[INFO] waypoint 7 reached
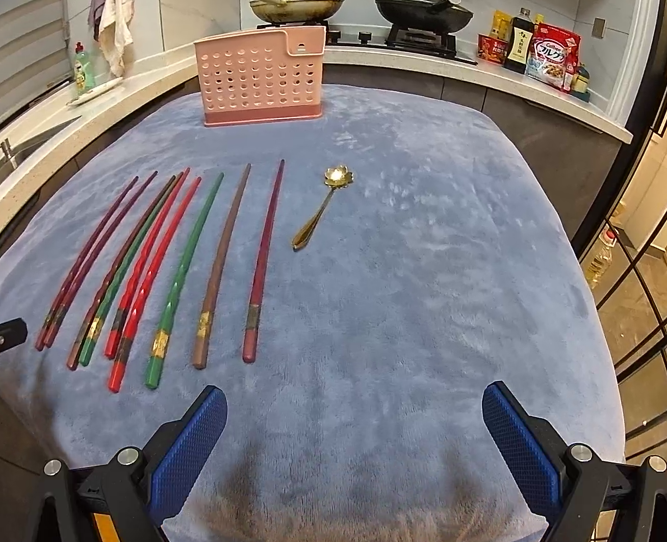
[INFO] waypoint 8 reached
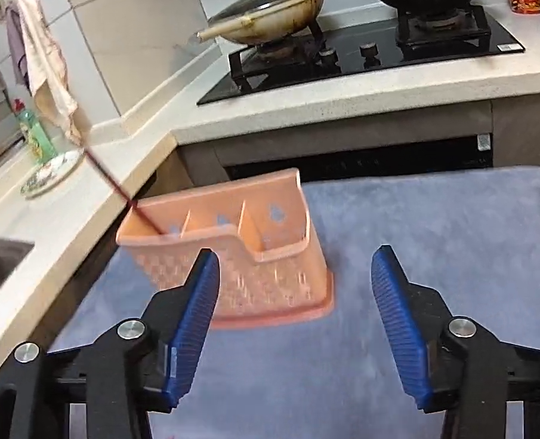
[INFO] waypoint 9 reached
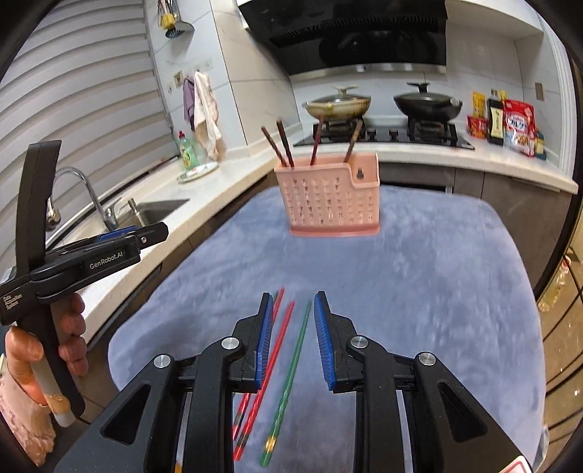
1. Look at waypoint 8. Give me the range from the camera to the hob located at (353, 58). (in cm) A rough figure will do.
approximately 77 centimetres
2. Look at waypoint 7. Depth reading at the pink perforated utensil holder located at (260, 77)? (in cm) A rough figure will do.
approximately 38 centimetres
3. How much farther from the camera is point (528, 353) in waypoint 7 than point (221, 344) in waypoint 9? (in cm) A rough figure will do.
11 centimetres
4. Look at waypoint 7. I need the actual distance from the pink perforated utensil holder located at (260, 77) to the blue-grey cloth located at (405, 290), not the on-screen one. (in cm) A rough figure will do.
approximately 37 centimetres
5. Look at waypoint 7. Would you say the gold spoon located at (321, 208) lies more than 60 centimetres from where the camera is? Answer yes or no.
no
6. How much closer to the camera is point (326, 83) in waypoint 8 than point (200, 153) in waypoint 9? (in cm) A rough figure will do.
31 centimetres
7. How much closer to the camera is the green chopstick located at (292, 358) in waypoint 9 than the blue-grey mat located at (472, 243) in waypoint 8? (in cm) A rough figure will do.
12 centimetres
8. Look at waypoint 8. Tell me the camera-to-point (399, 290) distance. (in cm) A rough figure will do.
approximately 10 centimetres
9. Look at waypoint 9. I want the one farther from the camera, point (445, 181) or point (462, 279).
point (445, 181)
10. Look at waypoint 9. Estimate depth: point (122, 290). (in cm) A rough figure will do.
approximately 37 centimetres
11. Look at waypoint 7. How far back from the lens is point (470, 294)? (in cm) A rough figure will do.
approximately 22 centimetres
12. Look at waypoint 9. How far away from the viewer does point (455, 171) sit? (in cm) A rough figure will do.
approximately 60 centimetres
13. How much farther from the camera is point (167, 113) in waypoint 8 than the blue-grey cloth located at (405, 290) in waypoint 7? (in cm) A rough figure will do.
69 centimetres
